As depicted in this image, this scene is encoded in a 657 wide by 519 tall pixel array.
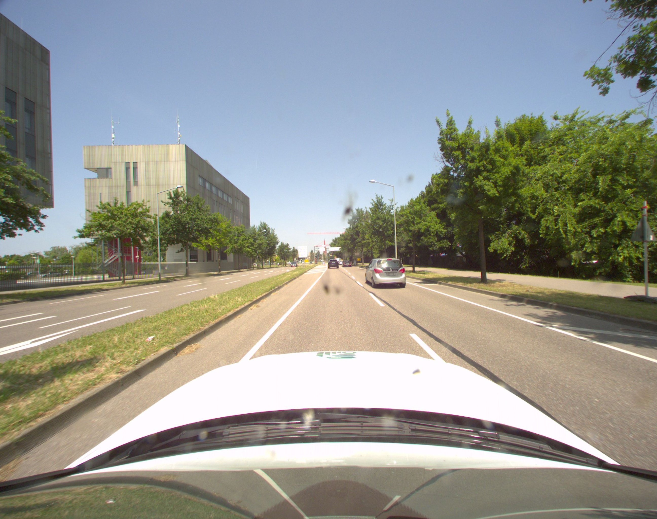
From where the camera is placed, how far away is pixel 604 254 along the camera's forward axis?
44.6 feet

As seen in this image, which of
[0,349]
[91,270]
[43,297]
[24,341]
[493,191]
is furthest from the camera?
[91,270]

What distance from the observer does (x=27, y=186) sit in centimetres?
1502

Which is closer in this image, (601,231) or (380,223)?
(601,231)

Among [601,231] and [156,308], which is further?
[601,231]

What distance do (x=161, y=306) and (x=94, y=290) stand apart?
46.2 feet

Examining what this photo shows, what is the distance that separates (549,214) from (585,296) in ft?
35.1

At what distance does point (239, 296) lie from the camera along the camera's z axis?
29.7 feet

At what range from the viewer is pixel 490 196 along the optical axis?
35.0 ft

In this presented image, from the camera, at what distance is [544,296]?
814 centimetres

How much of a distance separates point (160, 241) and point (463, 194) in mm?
31791

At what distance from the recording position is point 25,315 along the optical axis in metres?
8.70

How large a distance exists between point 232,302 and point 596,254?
787 inches

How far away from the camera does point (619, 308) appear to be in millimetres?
6369

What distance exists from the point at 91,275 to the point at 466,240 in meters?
38.0

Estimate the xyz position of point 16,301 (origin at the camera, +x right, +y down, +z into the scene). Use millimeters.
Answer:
(-16843, 2288, 13096)

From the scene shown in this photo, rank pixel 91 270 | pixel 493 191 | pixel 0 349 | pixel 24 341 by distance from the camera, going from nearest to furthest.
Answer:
pixel 0 349
pixel 24 341
pixel 493 191
pixel 91 270

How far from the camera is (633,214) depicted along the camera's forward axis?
500 inches

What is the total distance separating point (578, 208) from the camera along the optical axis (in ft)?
46.2

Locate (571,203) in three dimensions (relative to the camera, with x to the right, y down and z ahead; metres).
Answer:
(13.72, -3.10, 14.13)

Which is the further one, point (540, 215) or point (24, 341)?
point (540, 215)

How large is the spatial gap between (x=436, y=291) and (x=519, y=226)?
485 inches

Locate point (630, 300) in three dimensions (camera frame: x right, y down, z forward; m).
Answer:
(8.93, 1.26, 7.40)
